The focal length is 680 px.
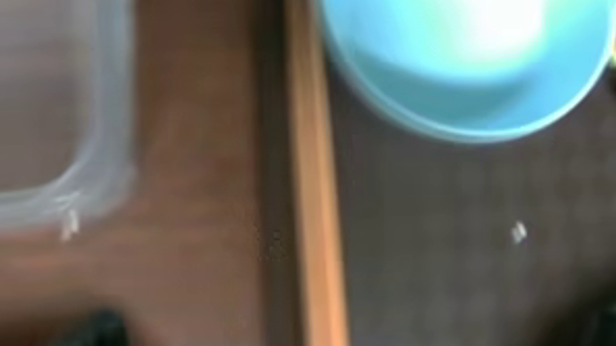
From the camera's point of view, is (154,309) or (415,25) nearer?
(154,309)

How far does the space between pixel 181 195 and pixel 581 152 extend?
0.570 feet

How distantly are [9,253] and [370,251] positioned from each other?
140 millimetres

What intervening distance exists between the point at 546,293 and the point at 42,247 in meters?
0.20

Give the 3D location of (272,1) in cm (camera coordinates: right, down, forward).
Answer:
(-1.5, -7.7, 29.6)

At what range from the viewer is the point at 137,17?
0.29 metres

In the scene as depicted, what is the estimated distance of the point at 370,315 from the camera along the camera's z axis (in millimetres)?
275

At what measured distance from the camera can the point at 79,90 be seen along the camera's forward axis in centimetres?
28.4

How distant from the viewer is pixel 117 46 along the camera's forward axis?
285 millimetres

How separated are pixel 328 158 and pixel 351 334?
7.1 cm

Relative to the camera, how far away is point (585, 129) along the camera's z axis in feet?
0.96

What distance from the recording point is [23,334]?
26.8cm

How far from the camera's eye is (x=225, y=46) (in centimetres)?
29.2

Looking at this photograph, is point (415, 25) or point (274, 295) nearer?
point (274, 295)

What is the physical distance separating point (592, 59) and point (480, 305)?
0.361 ft

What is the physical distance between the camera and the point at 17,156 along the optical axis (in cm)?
27.8

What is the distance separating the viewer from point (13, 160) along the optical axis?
0.910 feet

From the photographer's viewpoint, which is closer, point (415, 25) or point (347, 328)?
point (347, 328)

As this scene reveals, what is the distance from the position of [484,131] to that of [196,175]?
117 millimetres

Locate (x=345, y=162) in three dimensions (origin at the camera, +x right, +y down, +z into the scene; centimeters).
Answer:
(1.6, -0.5, 28.3)

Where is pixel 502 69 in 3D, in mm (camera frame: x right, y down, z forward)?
(87, -46, 290)
